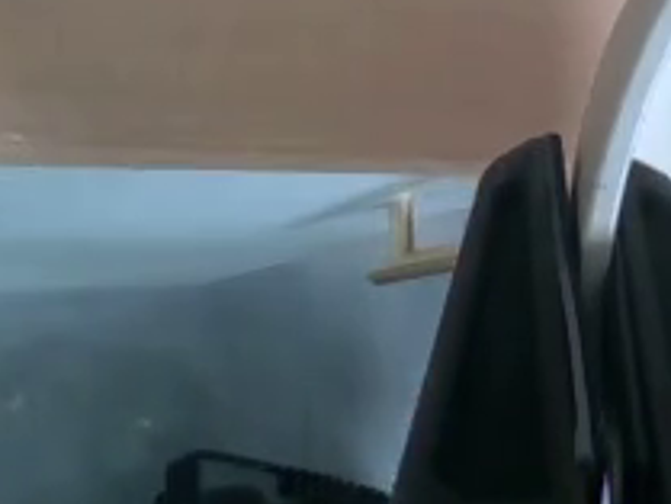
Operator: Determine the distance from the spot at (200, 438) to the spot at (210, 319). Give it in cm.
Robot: ~10.3 centimeters
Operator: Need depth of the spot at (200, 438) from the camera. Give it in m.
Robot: ~0.937 meters
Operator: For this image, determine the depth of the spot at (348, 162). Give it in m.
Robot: ~0.214 meters
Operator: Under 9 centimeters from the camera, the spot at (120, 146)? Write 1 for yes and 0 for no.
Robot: 0
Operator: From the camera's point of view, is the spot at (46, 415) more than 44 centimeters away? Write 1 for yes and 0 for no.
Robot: 1
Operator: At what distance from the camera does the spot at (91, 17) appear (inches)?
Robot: ~7.8 inches
